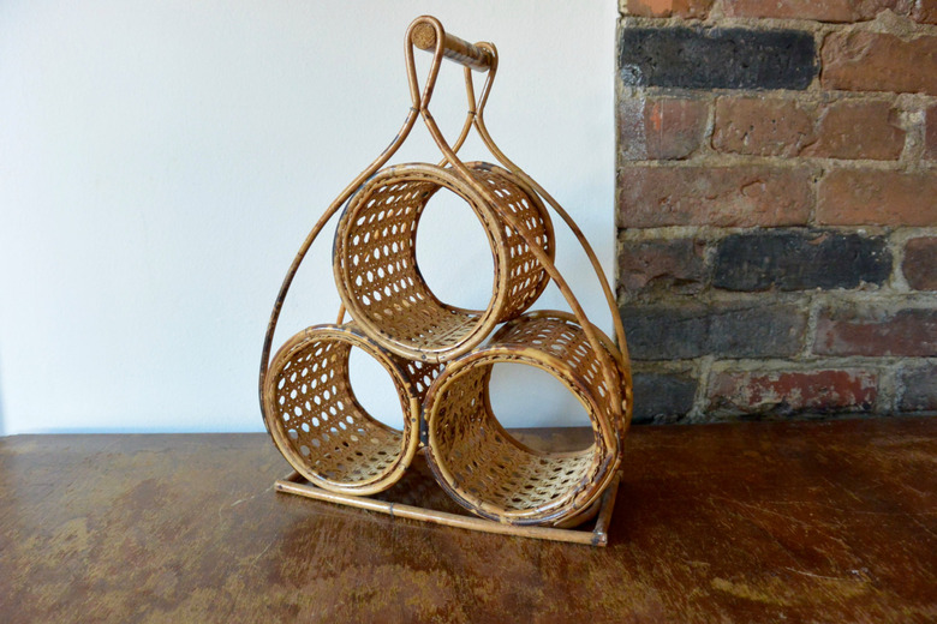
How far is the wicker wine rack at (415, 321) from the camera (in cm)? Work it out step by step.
Edges: (432, 16), (435, 523)
True size ≈ 42.3 cm
Size in the image = √((435 - 432)² + (523 - 16)²) = 507 px
Focal length ≈ 700 px
Distance from the camera = focal length · true size / size in the image = 700 · 42.3 / 507 = 58.4 cm
